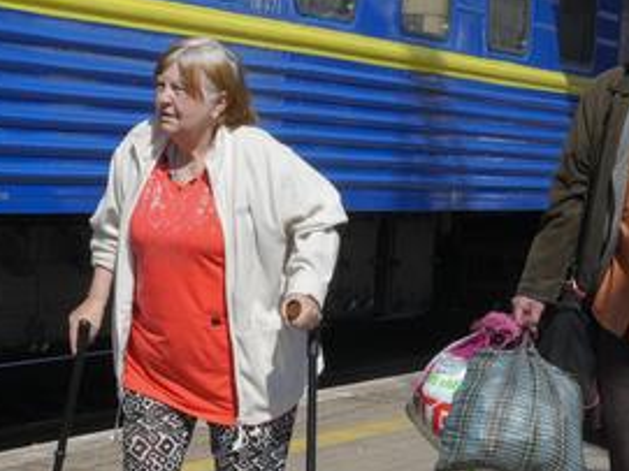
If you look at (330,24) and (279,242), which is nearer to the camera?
(279,242)

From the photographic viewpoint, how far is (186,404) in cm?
522

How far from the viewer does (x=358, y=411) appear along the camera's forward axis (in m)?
9.73

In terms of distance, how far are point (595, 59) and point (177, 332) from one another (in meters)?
8.81

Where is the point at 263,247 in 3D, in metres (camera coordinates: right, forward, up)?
(-0.13, 5.23, -0.03)

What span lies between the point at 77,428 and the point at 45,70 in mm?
1829

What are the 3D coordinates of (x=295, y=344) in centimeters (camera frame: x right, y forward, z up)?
(-5, 535, -28)

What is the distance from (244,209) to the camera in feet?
17.1

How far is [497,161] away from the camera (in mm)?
12490

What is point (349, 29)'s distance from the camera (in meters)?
10.5

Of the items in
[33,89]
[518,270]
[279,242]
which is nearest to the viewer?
[279,242]

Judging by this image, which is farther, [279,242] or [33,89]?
[33,89]

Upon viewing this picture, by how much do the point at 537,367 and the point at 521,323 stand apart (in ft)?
0.46

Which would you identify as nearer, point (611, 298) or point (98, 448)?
point (611, 298)

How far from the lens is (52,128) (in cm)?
824

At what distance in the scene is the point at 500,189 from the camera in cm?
1262

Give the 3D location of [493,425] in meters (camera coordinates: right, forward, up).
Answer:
(0.49, 5.81, -0.52)

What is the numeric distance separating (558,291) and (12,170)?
9.12 feet

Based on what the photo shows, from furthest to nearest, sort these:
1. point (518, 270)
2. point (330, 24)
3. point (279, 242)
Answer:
point (518, 270)
point (330, 24)
point (279, 242)

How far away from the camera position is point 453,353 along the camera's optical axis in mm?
6186

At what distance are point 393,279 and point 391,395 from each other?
2.01 meters

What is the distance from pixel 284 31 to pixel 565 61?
3.82 metres

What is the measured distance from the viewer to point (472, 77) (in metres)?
11.9
